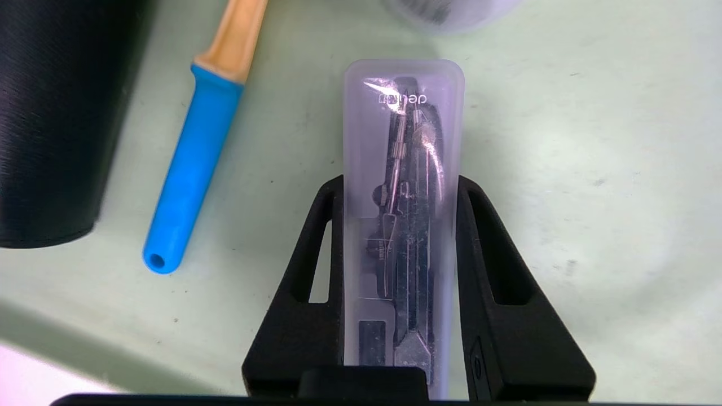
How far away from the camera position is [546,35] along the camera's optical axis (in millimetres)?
128

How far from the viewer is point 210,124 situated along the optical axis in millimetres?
122

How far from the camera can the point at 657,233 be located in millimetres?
139

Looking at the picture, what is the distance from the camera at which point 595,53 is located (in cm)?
12.9

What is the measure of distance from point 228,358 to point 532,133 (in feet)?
0.473

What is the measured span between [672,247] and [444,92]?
10.9cm

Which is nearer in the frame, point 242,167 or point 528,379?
point 528,379

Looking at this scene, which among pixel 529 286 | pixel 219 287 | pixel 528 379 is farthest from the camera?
pixel 219 287

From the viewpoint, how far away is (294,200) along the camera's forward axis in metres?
0.135

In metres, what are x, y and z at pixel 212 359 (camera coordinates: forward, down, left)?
(0.145, 0.060, 0.060)

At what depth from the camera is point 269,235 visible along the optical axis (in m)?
0.137

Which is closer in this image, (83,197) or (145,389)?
(83,197)

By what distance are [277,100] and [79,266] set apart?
0.099 m

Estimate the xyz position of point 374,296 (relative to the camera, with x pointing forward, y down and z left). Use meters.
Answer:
(0.124, 0.030, -0.003)

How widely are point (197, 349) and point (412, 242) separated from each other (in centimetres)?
9.6

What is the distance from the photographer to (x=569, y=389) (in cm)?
6.7

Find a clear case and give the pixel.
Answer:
(404, 225)

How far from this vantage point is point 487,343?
0.078 metres
